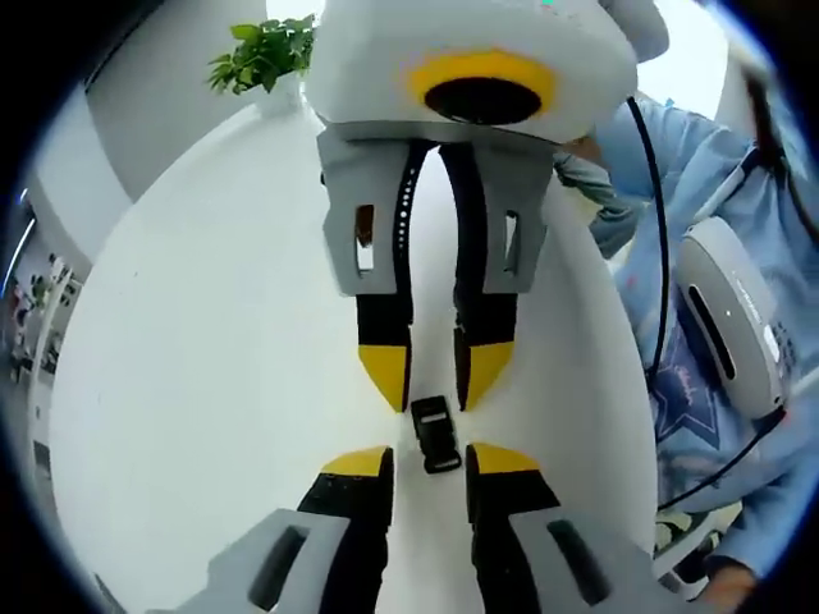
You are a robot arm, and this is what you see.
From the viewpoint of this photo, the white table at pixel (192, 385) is 15.1 centimeters away.
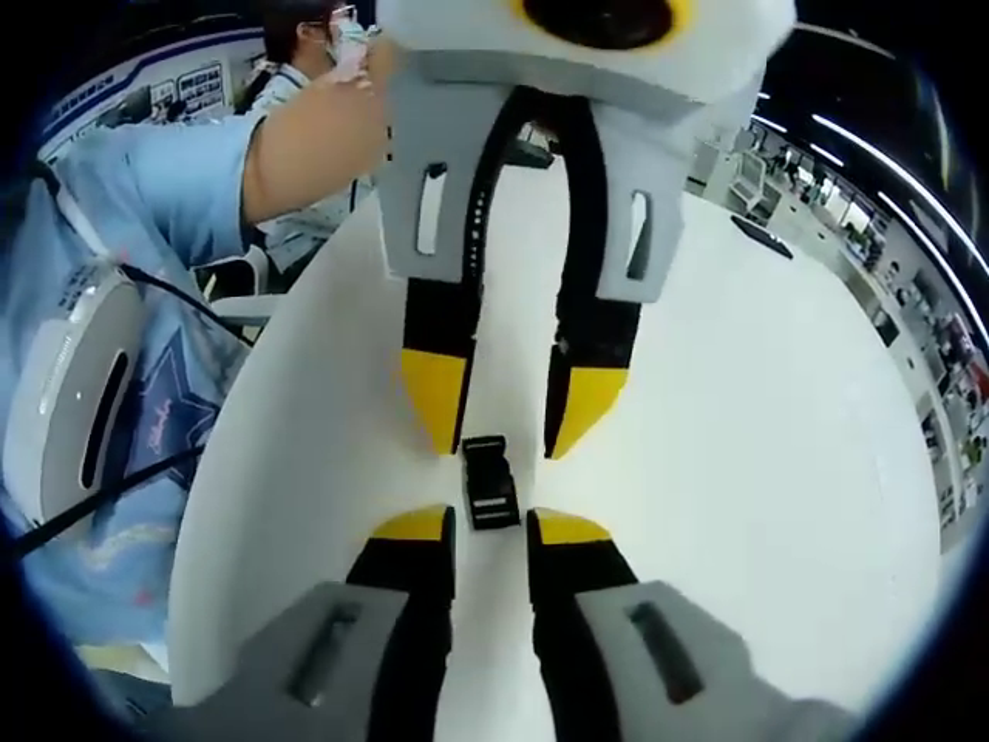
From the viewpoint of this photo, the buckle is 12.7 centimeters away.
